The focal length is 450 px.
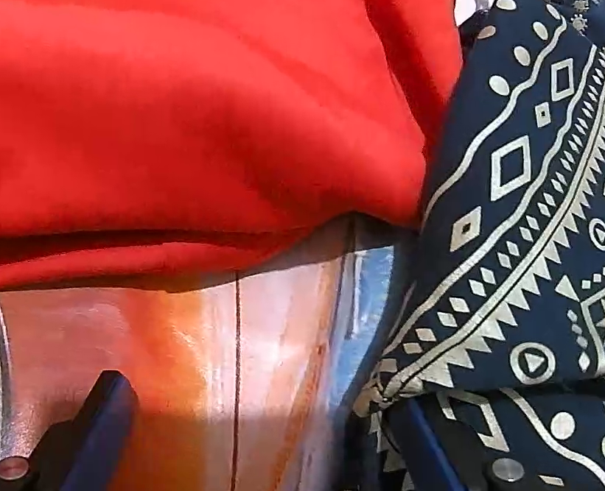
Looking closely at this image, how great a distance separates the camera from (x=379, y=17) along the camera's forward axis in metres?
0.159

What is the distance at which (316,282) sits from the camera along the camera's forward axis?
16.7 centimetres

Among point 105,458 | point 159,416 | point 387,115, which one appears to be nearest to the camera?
point 105,458

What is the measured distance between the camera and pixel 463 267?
115 mm

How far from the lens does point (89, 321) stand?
0.132m

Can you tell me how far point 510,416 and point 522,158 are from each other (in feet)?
0.248

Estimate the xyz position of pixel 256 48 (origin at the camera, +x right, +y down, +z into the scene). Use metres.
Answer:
(-0.013, -0.062, 0.132)

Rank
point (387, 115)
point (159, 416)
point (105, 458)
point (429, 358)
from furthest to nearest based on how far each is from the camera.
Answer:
point (387, 115) → point (159, 416) → point (429, 358) → point (105, 458)

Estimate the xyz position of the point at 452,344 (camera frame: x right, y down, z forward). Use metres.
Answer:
(0.037, 0.024, 0.106)

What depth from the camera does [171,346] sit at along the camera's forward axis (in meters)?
0.142

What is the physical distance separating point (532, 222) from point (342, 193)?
59 mm

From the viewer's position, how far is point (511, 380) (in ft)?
0.336

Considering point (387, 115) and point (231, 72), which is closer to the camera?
point (231, 72)

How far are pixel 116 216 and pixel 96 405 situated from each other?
56mm

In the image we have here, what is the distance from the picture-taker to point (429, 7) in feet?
0.501

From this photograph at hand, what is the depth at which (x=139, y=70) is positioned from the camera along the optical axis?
0.372 feet

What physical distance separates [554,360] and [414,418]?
4.6 cm

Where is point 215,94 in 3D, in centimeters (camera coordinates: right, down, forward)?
(-2.3, -4.2, 11.9)

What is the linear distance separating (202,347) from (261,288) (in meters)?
0.031

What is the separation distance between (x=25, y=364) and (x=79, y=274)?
3.4 cm

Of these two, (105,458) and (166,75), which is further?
(166,75)

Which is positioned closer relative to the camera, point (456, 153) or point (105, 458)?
point (105, 458)

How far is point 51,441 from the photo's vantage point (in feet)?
0.248
